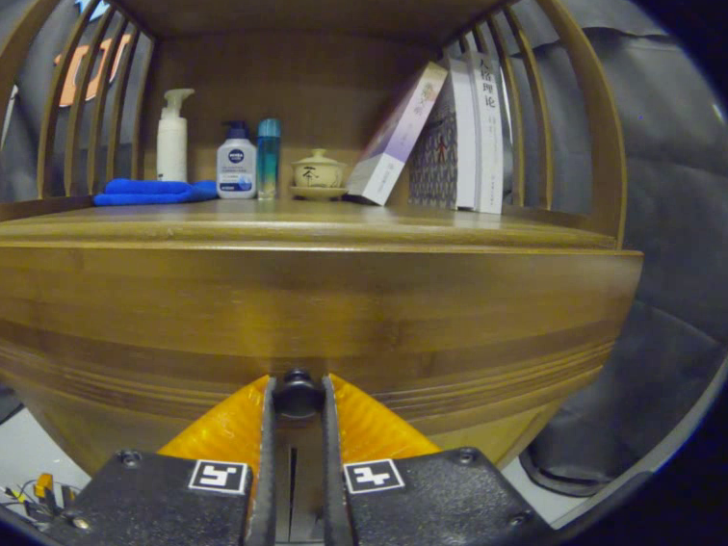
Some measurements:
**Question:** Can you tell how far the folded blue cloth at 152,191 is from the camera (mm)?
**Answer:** 309

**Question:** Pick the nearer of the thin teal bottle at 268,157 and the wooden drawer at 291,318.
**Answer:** wooden drawer

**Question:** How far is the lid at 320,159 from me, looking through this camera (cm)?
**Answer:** 42.5

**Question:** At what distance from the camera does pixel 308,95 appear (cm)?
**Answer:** 44.9

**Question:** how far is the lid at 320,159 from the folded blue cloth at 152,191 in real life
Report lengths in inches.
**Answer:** 9.4

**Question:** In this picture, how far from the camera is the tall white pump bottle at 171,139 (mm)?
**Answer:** 346

